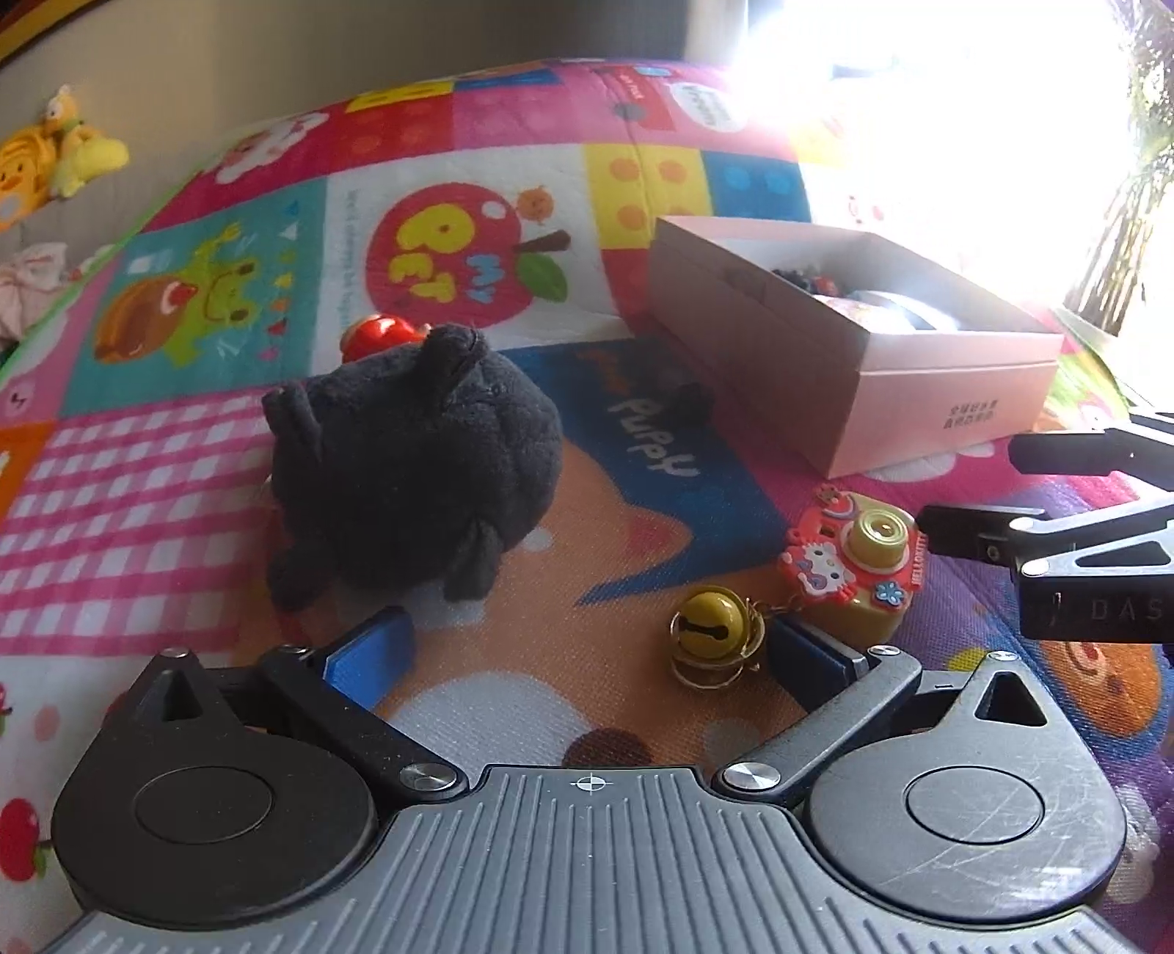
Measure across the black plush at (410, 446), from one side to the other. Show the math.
Real span ≈ 6.4 cm
Edge pixels: (404, 345), (420, 583)
Apparent span = √((420 − 404)² + (583 − 345)²) = 239 px
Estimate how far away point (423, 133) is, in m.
0.35
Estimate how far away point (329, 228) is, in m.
0.34
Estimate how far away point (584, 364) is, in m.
0.29
